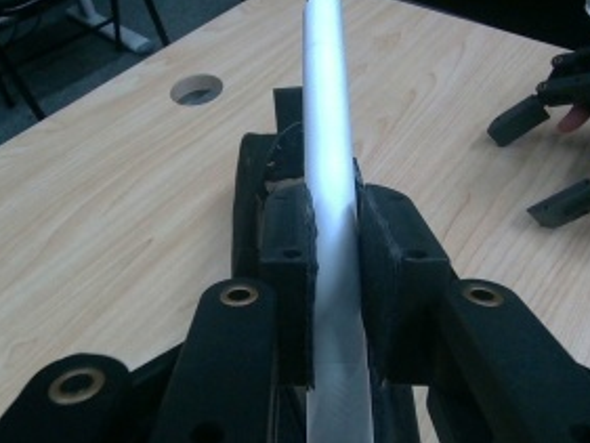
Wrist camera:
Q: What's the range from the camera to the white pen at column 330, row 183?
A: 11.0 centimeters
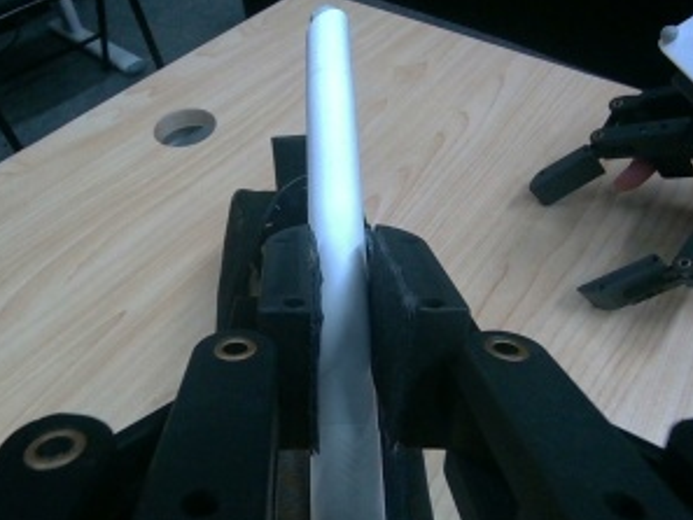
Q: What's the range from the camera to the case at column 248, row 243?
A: 22.9 centimeters
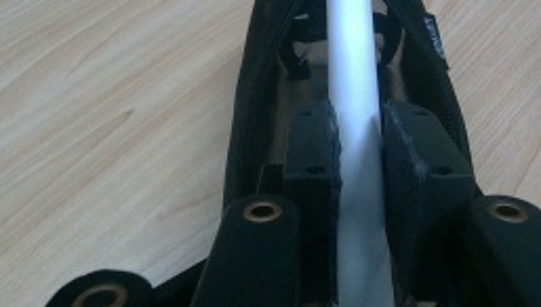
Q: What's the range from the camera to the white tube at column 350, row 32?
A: 12.2 centimeters
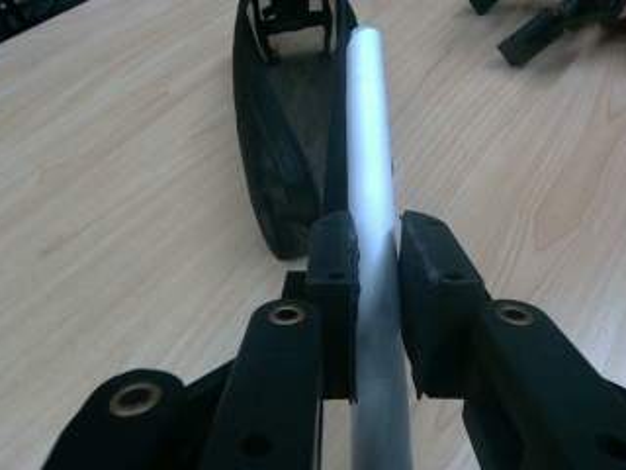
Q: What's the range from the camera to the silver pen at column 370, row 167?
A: 12.0 centimeters
